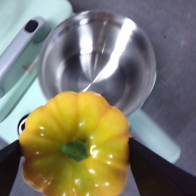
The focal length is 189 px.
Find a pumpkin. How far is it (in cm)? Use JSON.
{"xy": [74, 144], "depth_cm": 10.6}
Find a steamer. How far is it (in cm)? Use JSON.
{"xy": [98, 59], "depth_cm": 32.7}
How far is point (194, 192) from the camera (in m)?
0.067
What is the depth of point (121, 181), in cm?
10.2
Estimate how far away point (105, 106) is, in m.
0.117
